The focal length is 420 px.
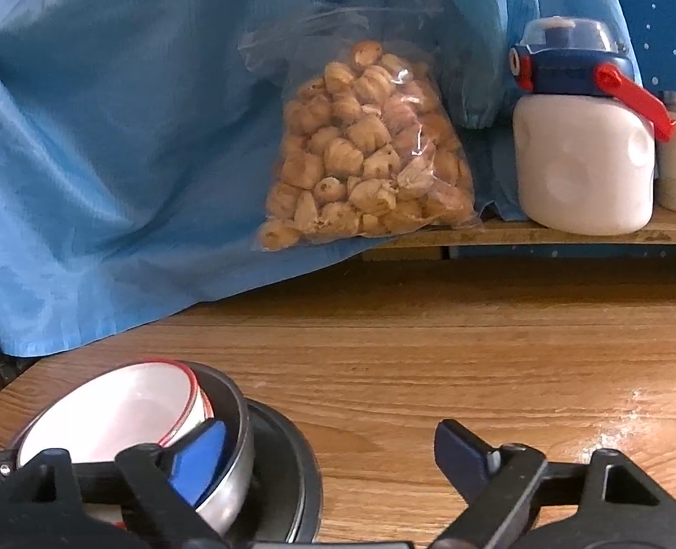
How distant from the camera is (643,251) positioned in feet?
1.257

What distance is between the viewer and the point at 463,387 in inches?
9.79

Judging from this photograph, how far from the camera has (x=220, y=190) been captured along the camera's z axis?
17.40 inches

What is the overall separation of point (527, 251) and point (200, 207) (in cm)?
35.7

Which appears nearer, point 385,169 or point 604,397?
point 604,397

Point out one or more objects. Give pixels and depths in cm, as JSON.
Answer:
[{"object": "dark plate", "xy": [296, 465], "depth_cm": 16.8}, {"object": "red latch", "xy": [633, 99], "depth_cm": 21.9}]

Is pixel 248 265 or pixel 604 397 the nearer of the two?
pixel 604 397

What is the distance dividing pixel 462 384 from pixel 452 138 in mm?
185

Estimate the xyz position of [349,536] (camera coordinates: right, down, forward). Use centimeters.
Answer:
(0.6, 11.4, 16.2)

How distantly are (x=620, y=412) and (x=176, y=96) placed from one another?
0.437 metres

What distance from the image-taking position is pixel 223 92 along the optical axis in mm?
391

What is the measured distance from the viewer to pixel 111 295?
0.426m

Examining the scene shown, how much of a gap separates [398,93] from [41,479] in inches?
12.25

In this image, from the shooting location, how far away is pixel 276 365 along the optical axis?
0.309 meters

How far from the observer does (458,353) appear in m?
0.285

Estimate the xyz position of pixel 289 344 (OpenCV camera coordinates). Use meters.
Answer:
(-0.039, 0.055, 0.336)

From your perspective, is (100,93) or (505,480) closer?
(505,480)

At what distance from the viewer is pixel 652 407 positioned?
0.190 meters
